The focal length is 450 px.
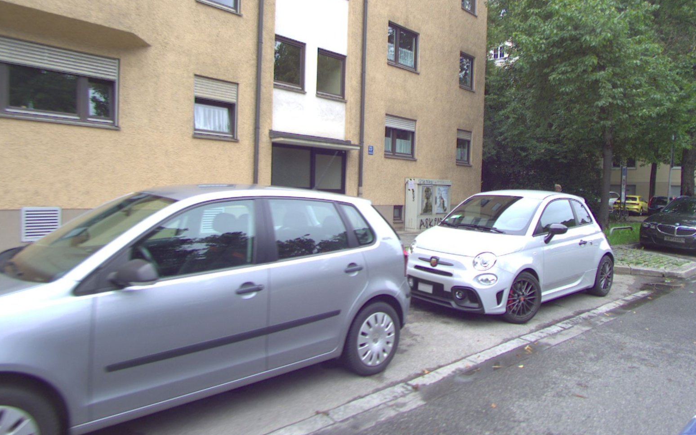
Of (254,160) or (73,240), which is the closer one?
(73,240)

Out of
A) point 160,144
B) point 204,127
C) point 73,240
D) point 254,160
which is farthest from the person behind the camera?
point 254,160

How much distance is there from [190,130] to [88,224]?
6424 mm

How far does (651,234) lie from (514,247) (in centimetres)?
882

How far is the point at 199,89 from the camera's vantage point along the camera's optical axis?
9.49 meters

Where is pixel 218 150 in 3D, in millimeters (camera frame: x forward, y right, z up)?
(9825, -2852, 1437)

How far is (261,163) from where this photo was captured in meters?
10.6

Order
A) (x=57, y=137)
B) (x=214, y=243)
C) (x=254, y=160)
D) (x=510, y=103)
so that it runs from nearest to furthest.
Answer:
(x=214, y=243) → (x=57, y=137) → (x=254, y=160) → (x=510, y=103)

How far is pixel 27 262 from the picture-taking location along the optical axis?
263 cm

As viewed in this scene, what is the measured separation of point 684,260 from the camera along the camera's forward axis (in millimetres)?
9340

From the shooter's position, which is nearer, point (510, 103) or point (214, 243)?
point (214, 243)

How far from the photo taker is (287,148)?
1114 cm

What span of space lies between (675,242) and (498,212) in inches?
277

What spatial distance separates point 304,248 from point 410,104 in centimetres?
1106

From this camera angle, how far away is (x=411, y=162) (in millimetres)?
14475

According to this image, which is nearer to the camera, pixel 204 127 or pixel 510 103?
pixel 204 127

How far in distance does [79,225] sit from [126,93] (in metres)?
6.04

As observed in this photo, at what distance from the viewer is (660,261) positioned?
9067 millimetres

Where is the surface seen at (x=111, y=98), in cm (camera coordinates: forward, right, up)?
(843, -450, 219)

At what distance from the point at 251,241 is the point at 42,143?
5546 mm

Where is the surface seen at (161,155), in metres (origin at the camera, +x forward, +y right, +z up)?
(8.96, -3.76, 1.20)

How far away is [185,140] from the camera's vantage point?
9.28 m

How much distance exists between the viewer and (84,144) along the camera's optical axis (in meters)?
8.03
